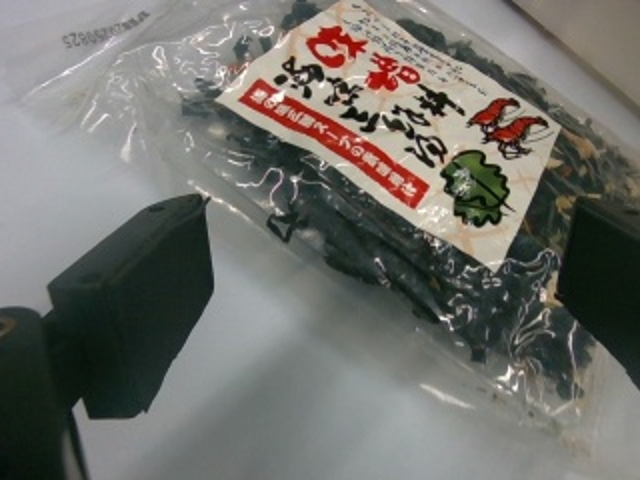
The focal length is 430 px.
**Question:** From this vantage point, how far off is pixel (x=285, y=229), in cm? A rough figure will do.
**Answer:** 15

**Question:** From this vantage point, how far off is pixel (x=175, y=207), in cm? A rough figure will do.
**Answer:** 9

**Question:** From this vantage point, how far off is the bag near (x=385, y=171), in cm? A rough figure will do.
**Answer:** 15

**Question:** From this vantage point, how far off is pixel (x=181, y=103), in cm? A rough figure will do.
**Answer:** 16

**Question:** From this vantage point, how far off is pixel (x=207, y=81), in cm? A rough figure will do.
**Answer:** 17

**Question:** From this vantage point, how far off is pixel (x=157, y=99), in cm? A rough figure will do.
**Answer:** 16

